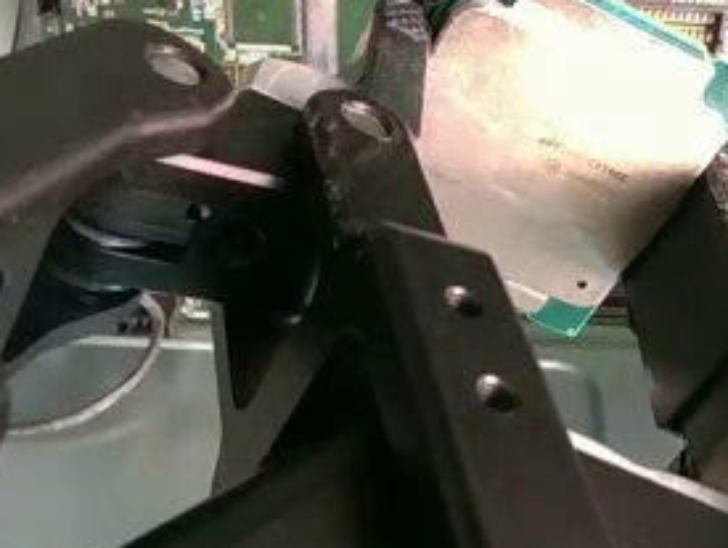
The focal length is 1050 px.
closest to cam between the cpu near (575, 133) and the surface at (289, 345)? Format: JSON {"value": "surface at (289, 345)"}
